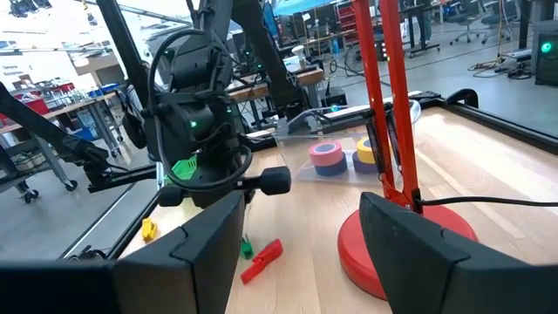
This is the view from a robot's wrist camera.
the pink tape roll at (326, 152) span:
57 millimeters
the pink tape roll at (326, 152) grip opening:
40 millimeters
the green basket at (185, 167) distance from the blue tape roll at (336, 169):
258 millimeters
